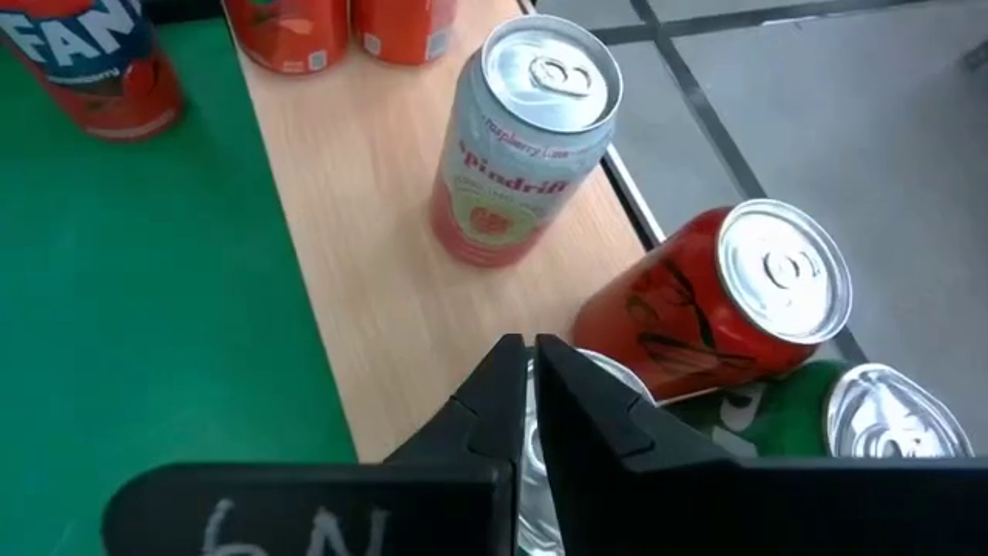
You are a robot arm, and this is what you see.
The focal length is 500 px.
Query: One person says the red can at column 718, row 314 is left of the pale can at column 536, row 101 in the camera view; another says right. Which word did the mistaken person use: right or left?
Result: left
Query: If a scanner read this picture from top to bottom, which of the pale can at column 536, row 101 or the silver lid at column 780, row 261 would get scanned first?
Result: the pale can
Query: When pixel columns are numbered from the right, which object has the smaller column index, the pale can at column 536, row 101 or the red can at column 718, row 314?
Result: the red can
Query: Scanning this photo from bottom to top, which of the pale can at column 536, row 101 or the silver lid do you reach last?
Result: the pale can
